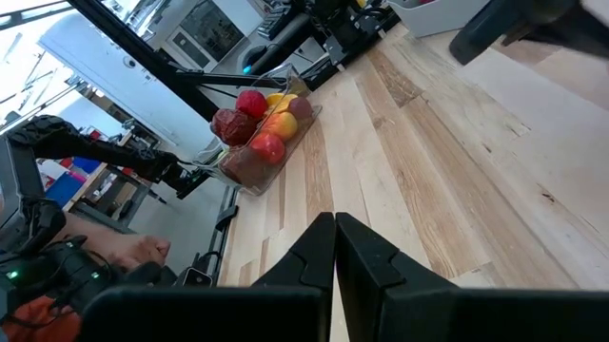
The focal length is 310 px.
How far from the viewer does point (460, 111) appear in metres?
0.35

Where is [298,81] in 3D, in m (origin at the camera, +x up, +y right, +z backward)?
(0.201, -0.014, -0.679)

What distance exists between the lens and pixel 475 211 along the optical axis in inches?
10.44

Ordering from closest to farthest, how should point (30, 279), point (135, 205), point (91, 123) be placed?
point (30, 279) → point (135, 205) → point (91, 123)

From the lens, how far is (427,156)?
345 millimetres

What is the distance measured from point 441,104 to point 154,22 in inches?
209.71

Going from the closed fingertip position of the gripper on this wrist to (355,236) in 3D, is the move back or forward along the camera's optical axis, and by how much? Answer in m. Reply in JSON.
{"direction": "back", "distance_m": 0.026}

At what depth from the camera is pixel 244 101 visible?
0.64 m

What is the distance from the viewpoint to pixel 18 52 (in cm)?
335.7

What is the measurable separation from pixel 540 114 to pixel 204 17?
5387 millimetres

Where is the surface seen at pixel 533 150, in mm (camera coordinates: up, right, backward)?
(19, 196, -263)

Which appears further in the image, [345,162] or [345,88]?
[345,88]

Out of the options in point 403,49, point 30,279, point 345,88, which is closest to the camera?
point 30,279

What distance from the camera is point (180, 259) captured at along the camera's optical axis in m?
2.81

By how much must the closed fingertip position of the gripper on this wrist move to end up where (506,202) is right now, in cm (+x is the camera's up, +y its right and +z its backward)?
(-0.6, 15.4, -14.2)

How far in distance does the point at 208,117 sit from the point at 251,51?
19.30 inches

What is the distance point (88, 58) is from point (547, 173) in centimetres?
445.8

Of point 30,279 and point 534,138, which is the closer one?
point 534,138

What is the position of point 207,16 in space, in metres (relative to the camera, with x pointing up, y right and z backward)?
(2.433, -1.507, -4.791)

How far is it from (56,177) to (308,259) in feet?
12.97

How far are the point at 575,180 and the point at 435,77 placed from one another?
0.25 metres

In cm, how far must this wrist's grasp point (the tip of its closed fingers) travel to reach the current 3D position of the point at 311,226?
2.0

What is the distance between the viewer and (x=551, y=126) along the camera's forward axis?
0.27m

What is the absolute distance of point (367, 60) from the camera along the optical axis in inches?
24.64

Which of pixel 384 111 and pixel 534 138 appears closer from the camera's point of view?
pixel 534 138

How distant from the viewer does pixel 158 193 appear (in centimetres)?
437.1

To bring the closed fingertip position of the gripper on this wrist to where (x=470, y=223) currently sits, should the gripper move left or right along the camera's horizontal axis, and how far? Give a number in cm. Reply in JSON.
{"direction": "right", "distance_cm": 13.0}
